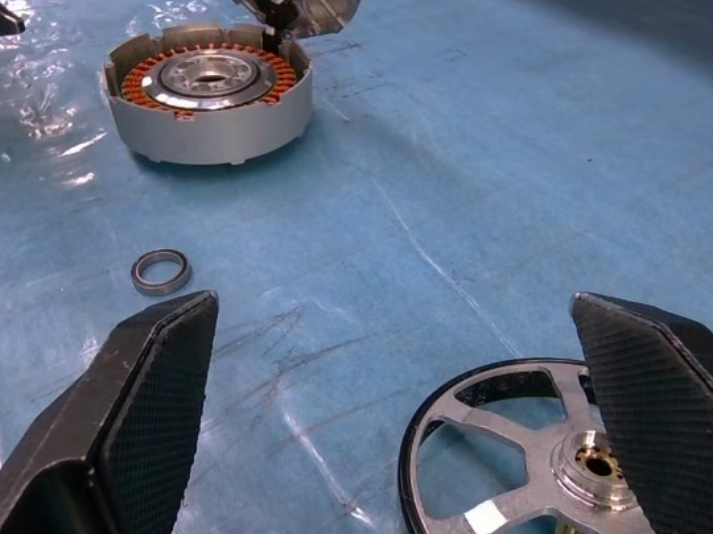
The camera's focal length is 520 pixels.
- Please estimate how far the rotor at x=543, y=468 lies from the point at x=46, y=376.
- About 14.5 centimetres.
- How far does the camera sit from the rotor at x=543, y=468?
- About 12.1 centimetres.
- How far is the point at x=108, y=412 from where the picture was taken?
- About 6.2 centimetres.
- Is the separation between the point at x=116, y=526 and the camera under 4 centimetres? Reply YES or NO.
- NO.
